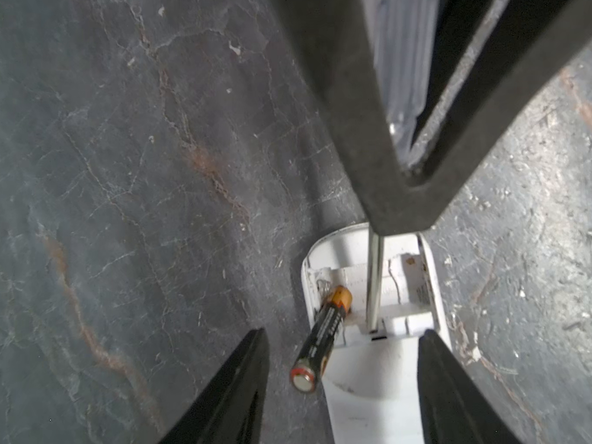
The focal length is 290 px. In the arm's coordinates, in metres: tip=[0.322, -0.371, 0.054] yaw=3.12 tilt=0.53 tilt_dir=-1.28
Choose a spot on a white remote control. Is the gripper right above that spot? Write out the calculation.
White remote control: pixel (372, 381)
Where the gripper would land: (346, 322)
Gap right in the picture ~ 0.010 m
Gap up in the picture ~ -0.029 m
Picture right, in the arm's axes = (cos(yaw), sin(yaw)) = (cos(3.12), sin(3.12)) = (-1.000, 0.022)
Picture up, in the arm's axes = (-sin(yaw), cos(yaw)) = (-0.022, -1.000)
Move = gap right * picture right + gap up * picture up = 0.010 * (-1.000, 0.022) + (-0.029) * (-0.022, -1.000) = (-0.009, 0.029) m
Goal = tip + move = (0.322, -0.371) + (-0.009, 0.029) = (0.313, -0.342) m
Distance to move = sqrt((-0.009)**2 + 0.029**2) = 0.030 m
Lined up (within 0.02 m)? 0.030 >= 0.02, so no
